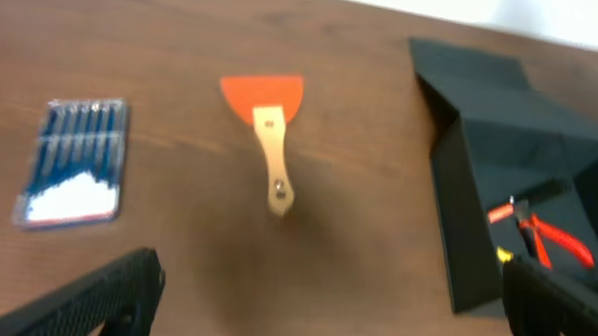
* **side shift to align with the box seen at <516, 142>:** 20 centimetres to the right
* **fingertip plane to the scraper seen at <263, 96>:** 33 centimetres
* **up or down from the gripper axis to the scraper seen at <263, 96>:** Down
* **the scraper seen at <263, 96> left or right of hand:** Left
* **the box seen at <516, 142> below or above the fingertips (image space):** Above
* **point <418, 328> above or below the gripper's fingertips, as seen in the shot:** Below
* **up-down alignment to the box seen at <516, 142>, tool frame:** 10 centimetres down
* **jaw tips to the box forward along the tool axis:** 29 centimetres
